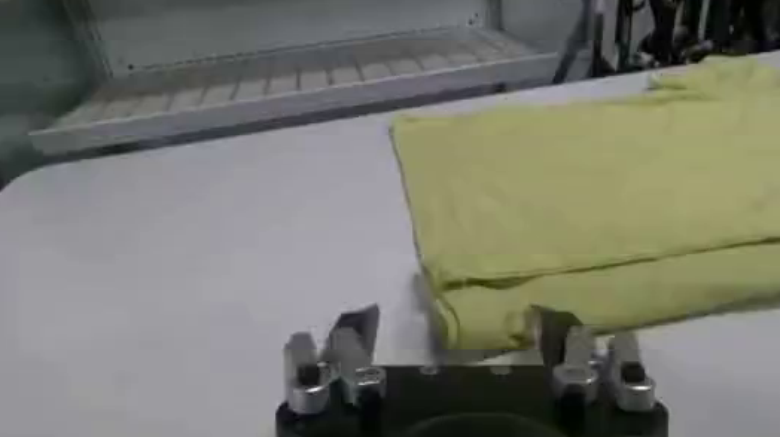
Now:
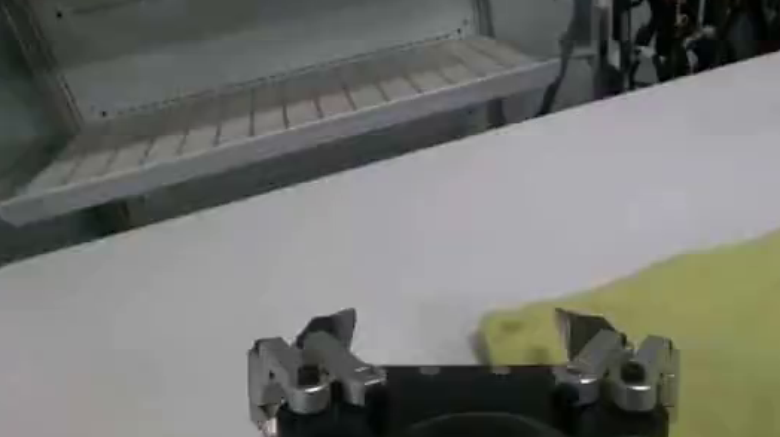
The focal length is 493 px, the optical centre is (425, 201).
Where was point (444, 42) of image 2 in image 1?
[455, 31]
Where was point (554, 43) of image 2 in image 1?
[559, 42]
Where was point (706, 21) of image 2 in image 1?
[707, 35]
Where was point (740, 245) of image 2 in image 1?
[659, 183]
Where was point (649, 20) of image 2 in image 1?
[653, 30]
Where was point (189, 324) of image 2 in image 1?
[200, 210]
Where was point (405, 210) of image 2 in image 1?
[391, 145]
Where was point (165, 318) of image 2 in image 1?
[180, 205]
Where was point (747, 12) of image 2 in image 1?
[749, 32]
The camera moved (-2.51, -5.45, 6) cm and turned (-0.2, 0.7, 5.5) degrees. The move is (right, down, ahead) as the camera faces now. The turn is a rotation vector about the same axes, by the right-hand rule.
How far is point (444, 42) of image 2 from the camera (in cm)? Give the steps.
Match in image 1: (455, 31)
Lens distortion: small
Without the rotation = (455, 31) rotated by (0.2, -0.7, -5.5) degrees = (432, 27)
Disparity in y = 27 - 42 = -15 px
Pixels from centre = 27 - 201 = -174 px
Depth = (focal length * move down - pixels from centre * move ahead) / disparity = (493 * (-5.45) - (-174) * 6) / (-15) = (-2686.85 - (-1044)) / (-15) = -1642.85 / (-15) = 109.5 cm
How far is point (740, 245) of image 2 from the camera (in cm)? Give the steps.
Match in image 1: (659, 183)
Lens distortion: small
Without the rotation = (659, 183) rotated by (0.2, -0.7, -5.5) degrees = (649, 159)
Disparity in x = 649 - 740 = -91 px
Pixels from centre = 649 - 425 = 224 px
Depth = (focal length * move right - pixels from centre * move ahead) / disparity = (493 * (-2.51) - 224 * 6) / (-91) = (-1237.43 - 1344) / (-91) = -2581.43 / (-91) = 28.4 cm
